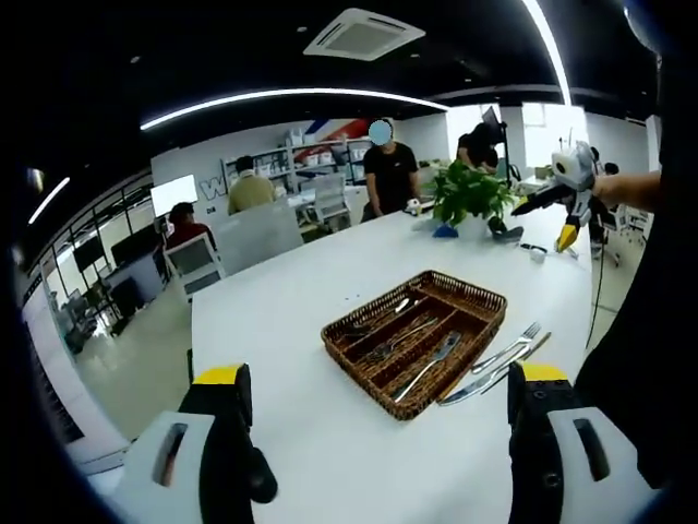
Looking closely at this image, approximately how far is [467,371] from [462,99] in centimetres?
596.0

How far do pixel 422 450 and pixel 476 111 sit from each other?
19.555ft

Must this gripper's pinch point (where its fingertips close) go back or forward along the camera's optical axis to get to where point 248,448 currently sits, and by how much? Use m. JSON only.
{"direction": "back", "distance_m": 0.070}

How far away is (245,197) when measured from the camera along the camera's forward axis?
1.883m

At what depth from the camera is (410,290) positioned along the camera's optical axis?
574mm

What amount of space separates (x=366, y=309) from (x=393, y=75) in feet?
14.800

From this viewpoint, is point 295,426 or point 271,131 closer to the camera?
point 295,426

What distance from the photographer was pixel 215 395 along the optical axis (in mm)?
69

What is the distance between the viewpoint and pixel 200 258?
1490 millimetres

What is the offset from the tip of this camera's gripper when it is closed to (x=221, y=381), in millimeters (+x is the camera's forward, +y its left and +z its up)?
(-44, 66, -1)

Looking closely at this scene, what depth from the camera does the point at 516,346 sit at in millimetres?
388

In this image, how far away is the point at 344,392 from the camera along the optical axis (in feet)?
1.208

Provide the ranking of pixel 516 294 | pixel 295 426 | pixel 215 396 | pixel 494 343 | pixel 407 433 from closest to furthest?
1. pixel 215 396
2. pixel 407 433
3. pixel 295 426
4. pixel 494 343
5. pixel 516 294

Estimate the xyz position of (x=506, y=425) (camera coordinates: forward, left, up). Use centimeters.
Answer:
(25.0, -21.0, -24.2)

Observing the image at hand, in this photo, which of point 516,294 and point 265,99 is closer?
point 516,294

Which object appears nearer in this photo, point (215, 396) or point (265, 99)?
point (215, 396)

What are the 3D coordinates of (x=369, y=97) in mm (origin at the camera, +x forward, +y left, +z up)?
(4277, 53, 3985)

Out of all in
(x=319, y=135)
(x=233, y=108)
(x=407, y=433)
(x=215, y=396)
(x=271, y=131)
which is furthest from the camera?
(x=319, y=135)

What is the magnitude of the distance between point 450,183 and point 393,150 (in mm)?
1026

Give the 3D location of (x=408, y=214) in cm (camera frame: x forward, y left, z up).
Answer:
(140.9, -23.3, 34.3)

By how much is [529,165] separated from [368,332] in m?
5.327

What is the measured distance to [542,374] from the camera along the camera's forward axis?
0.073 meters

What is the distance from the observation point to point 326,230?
10.243 feet

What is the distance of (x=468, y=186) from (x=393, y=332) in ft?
1.953

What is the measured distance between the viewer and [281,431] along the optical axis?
0.962 feet

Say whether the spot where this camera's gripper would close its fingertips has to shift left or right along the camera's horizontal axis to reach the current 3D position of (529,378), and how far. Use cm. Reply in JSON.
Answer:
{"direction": "right", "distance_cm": 7.1}

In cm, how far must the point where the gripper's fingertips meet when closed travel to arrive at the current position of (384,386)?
28.9
